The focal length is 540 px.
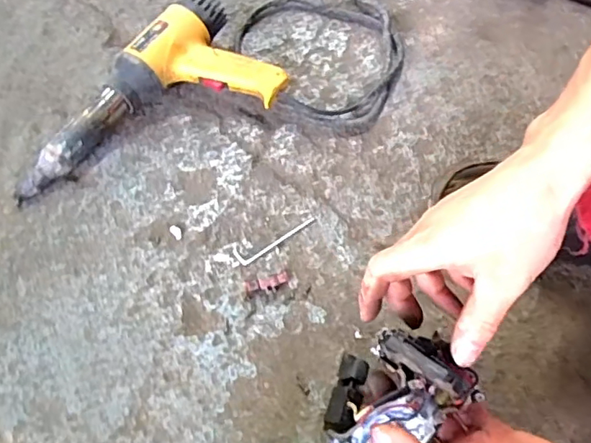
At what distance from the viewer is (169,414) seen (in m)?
0.449

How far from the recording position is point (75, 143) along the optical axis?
0.549m

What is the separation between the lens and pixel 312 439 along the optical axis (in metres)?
0.444

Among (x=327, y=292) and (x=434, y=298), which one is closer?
(x=434, y=298)

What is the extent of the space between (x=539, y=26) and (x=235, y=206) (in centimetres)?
48.8

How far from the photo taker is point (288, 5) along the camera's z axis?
27.74 inches

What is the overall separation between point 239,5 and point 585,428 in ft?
2.020

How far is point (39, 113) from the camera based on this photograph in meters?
0.607

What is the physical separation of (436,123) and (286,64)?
0.195 m

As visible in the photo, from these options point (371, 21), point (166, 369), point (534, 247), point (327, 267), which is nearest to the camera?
point (534, 247)

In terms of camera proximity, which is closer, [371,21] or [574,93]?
[574,93]

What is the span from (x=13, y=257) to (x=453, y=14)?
0.603m

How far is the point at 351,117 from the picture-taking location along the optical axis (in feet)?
1.983

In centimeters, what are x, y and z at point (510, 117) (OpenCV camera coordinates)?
(25.3, -12.3, 62.9)

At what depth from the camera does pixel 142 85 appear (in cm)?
57.2

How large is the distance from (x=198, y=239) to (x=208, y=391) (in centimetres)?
14.5

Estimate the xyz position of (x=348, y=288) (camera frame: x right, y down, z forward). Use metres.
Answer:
(0.050, 0.063, 0.509)

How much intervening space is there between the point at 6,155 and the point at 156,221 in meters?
0.184

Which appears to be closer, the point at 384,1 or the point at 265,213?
the point at 265,213

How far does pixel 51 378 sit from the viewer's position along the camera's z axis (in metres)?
0.461

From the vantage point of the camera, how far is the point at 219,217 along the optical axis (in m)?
0.545

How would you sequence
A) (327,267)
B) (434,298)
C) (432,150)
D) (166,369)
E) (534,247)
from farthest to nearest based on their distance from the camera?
(432,150)
(327,267)
(166,369)
(434,298)
(534,247)

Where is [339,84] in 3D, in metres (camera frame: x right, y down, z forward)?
(0.052, -0.163, 0.641)
